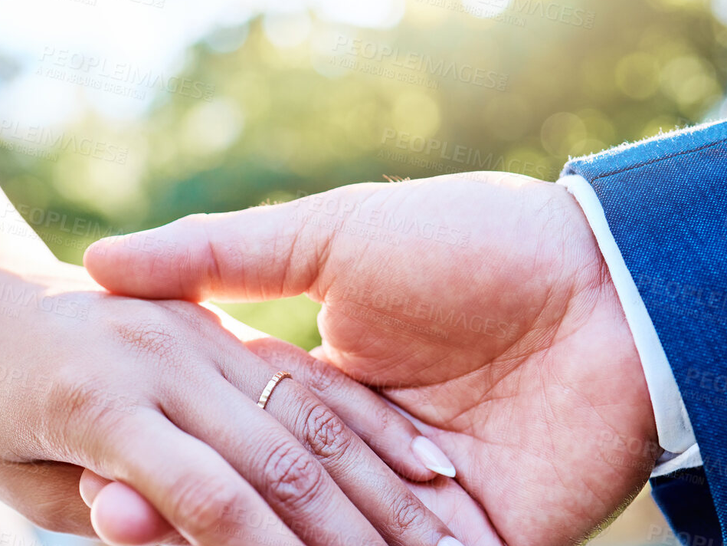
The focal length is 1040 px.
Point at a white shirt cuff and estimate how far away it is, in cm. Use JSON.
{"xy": [645, 341], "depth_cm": 27.4}
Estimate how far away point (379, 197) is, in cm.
31.1
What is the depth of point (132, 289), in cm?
30.7
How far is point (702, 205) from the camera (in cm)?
26.5
